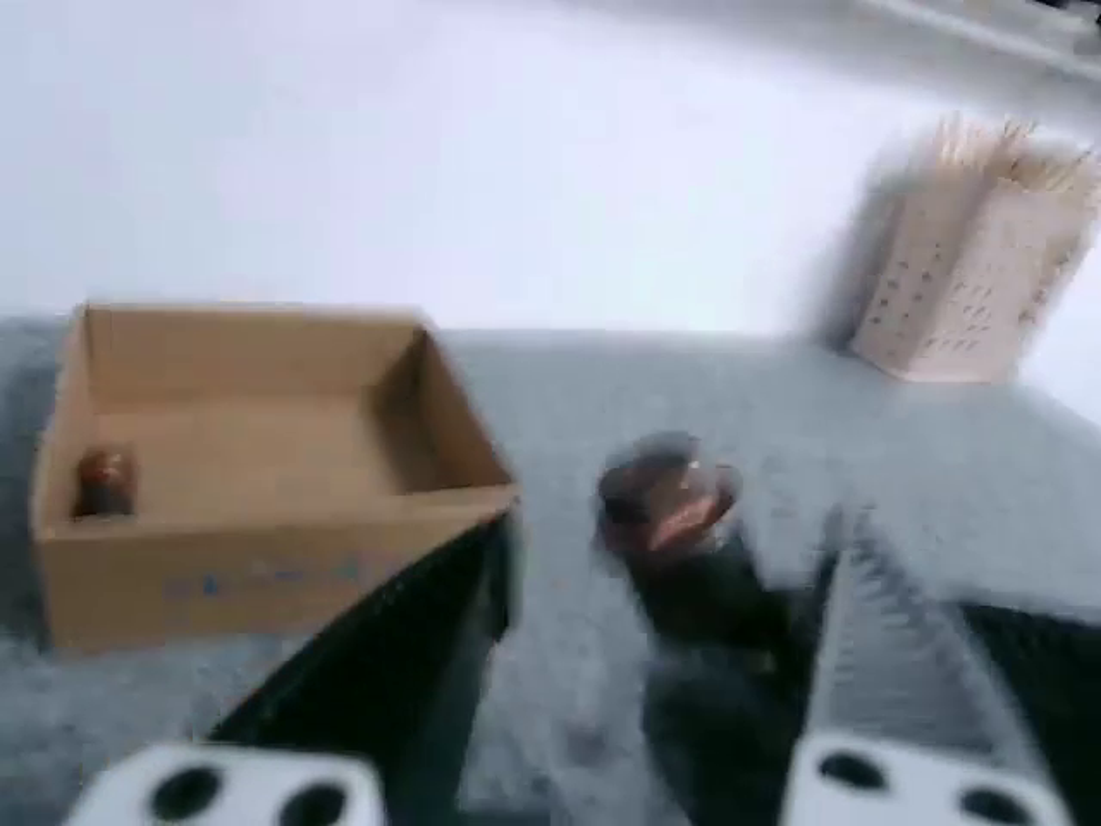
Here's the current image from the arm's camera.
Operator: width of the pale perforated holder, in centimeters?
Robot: The pale perforated holder is approximately 14.9 cm in width.
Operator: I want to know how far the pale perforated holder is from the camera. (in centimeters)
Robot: From where the picture was taken, the pale perforated holder is about 58.3 cm away.
